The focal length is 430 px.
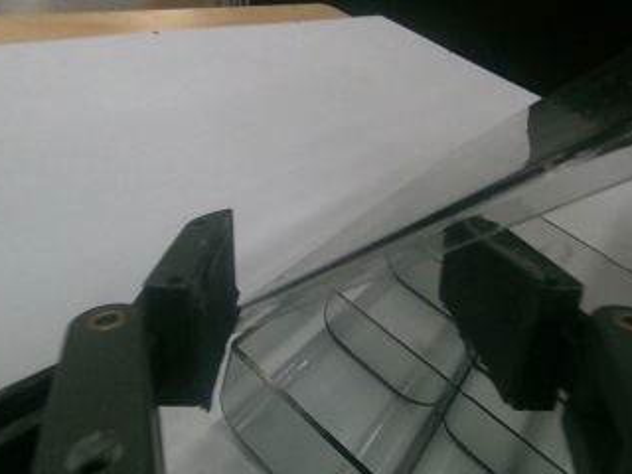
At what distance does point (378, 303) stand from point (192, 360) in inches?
5.91

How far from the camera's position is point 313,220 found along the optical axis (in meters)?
0.251

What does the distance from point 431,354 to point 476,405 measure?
1.10 inches

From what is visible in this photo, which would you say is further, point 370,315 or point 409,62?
point 409,62

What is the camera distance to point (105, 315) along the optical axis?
72mm

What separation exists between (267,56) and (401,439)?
36.3 centimetres

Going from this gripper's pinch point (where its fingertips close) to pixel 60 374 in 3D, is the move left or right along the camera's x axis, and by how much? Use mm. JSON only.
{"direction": "left", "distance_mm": 41}

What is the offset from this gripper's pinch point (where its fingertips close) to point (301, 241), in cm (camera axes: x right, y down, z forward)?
(-1.3, 0.1, 12.3)

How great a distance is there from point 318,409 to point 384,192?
0.168 meters

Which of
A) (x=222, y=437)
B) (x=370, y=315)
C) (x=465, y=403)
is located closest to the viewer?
(x=222, y=437)

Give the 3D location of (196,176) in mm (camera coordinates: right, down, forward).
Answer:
(-71, -36, 251)

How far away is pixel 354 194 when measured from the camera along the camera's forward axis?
0.283m

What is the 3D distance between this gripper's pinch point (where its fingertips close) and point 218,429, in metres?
0.085

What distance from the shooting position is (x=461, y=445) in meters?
0.171

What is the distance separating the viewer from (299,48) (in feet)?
1.489

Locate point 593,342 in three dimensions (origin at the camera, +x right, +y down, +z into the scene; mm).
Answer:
(42, 16, 67)

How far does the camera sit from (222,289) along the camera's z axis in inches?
3.61

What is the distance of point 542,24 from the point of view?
0.602 m

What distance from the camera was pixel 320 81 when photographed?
15.96 inches

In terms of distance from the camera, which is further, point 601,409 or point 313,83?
point 313,83

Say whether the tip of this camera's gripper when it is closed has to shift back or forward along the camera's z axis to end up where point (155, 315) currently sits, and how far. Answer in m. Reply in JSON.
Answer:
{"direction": "back", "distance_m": 0.038}

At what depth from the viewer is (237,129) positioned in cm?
30.3

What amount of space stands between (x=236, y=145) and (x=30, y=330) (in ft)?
0.569

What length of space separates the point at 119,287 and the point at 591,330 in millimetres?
169

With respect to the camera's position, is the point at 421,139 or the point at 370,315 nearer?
the point at 370,315

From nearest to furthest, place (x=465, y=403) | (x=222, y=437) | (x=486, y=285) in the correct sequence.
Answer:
(x=486, y=285) < (x=222, y=437) < (x=465, y=403)

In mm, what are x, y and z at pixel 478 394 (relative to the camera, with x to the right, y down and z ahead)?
(71, 69, 192)
